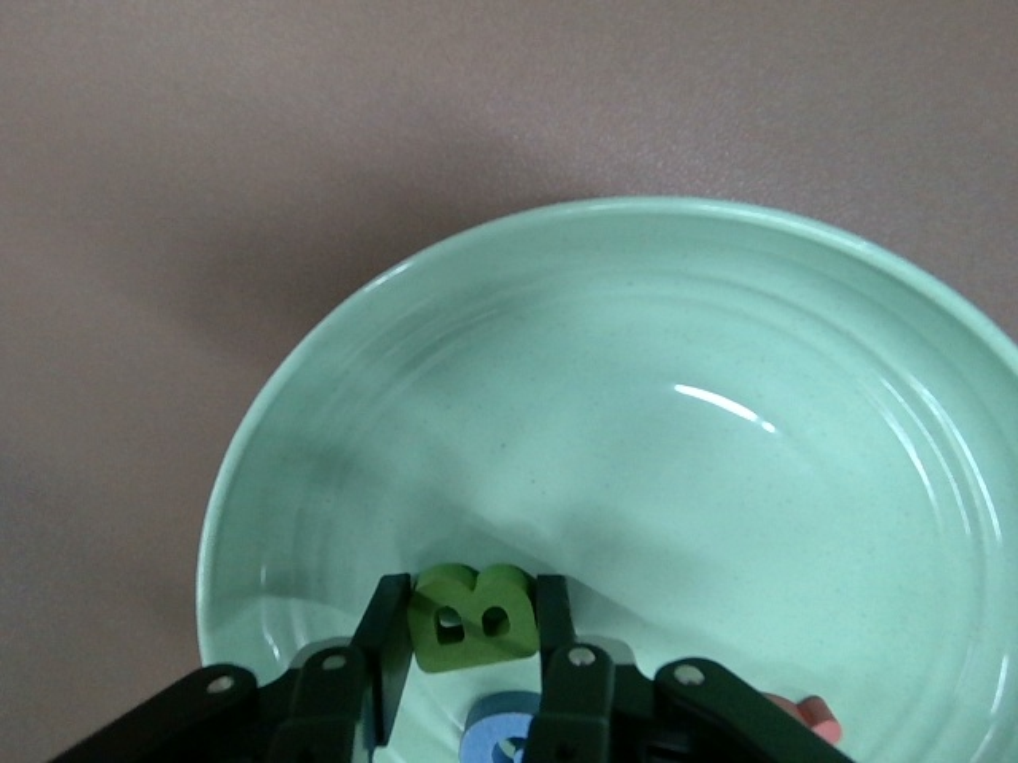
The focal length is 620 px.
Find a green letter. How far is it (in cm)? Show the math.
Location: (465, 617)
Edges: (408, 622), (532, 608)
Size in pixels = sqrt((532 - 408)**2 + (622 - 608)**2) = 125 px
True size ~ 3.0 cm
Distance from the camera = focal length * true size / size in pixels = 620 * 3.0 / 125 = 14.9 cm
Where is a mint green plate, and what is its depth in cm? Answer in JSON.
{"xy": [668, 461], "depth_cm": 14.8}
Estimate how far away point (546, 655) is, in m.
0.123
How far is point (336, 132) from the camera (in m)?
0.141
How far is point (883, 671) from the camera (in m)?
0.153
